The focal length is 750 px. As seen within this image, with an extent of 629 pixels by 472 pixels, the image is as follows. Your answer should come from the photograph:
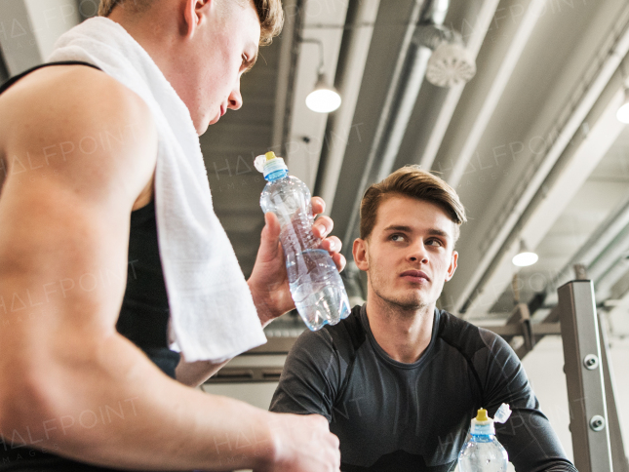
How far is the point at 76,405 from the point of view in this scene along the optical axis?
0.66 meters

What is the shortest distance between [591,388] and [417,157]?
3728 mm

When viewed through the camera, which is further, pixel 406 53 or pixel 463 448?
pixel 406 53

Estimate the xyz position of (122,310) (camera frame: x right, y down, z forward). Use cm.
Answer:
(-20, 8, 85)

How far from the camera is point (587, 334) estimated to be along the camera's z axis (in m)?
2.55

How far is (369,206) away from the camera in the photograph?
214 centimetres

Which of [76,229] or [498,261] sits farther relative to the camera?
[498,261]

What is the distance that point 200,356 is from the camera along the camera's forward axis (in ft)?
2.77

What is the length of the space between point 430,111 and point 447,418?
398cm

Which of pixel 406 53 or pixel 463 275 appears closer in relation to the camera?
pixel 406 53

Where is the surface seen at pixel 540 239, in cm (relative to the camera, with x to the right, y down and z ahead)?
(217, 3, 694)

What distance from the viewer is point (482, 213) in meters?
7.27

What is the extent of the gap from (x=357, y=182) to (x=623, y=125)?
2353mm

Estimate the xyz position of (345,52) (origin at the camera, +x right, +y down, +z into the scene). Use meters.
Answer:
(0.21, -1.14, 4.69)

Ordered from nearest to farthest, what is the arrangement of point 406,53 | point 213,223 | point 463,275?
point 213,223
point 406,53
point 463,275

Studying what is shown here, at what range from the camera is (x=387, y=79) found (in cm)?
509

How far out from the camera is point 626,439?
8.77 m

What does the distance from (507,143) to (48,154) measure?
5.75 metres

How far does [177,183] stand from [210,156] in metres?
5.44

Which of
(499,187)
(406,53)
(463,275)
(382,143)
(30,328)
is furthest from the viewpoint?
(463,275)

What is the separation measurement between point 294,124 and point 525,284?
439cm

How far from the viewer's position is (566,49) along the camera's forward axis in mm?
4998

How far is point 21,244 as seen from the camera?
69cm
